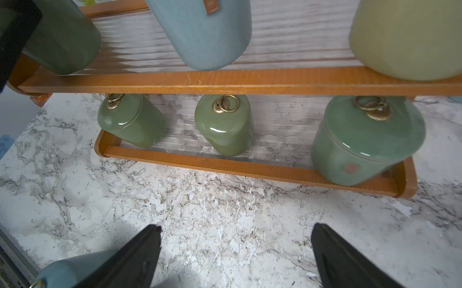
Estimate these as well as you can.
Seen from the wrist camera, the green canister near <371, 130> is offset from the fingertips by 12.1 cm right.
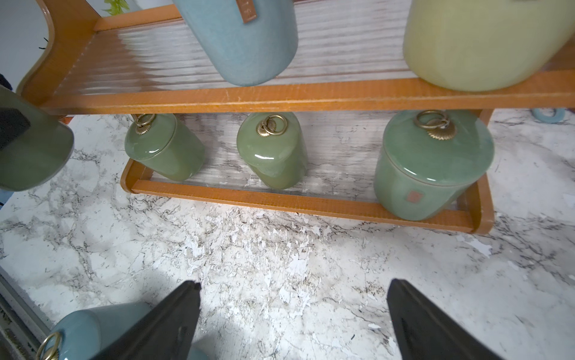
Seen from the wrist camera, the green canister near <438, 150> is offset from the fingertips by 11.4 cm right.
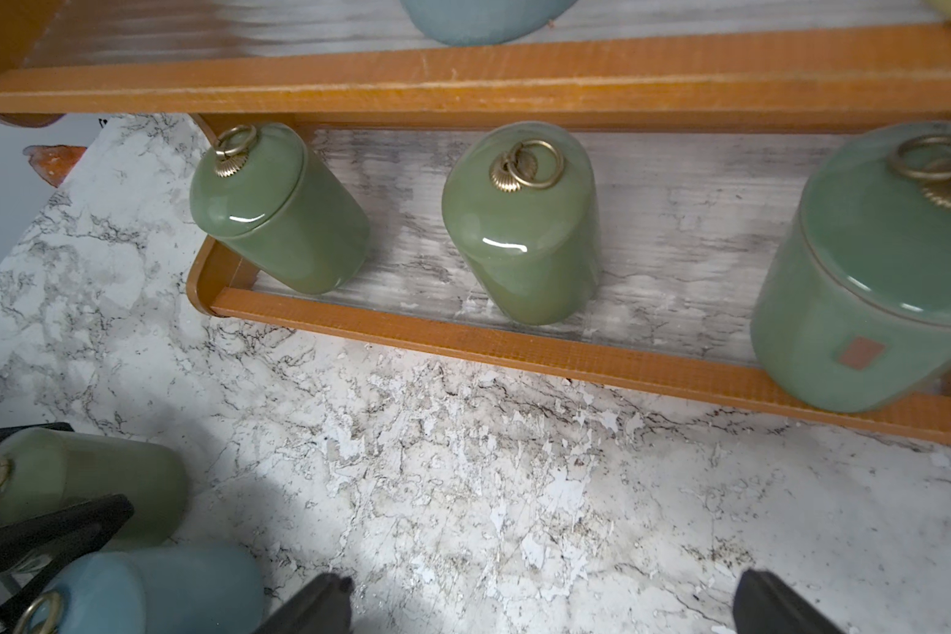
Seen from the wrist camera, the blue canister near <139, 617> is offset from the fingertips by 18.4 cm left.
